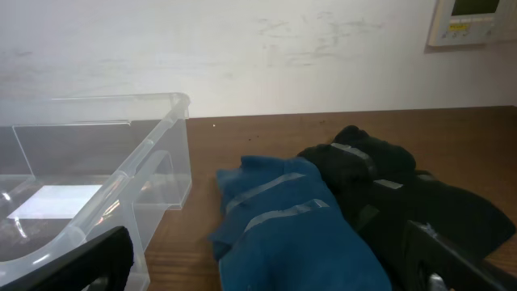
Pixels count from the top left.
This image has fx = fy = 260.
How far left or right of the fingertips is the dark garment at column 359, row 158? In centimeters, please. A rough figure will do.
14 to the right
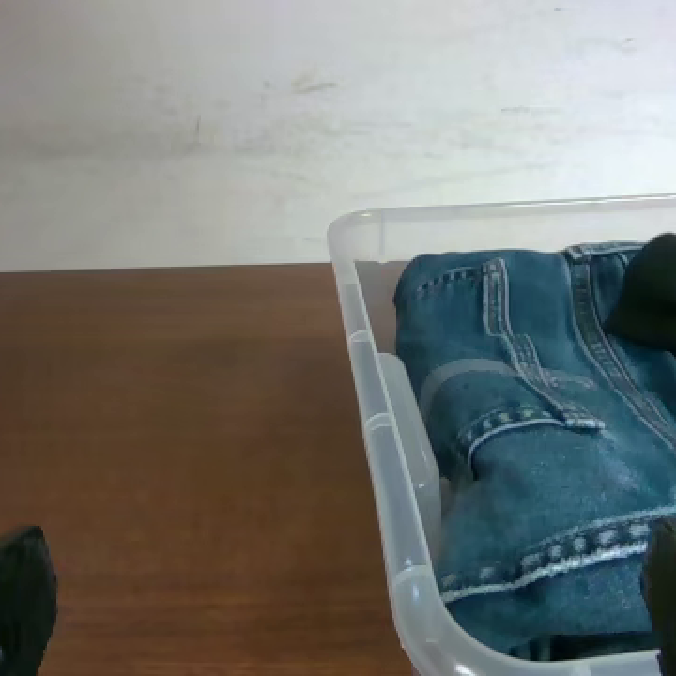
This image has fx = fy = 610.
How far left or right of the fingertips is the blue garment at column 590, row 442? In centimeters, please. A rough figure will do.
8 to the right
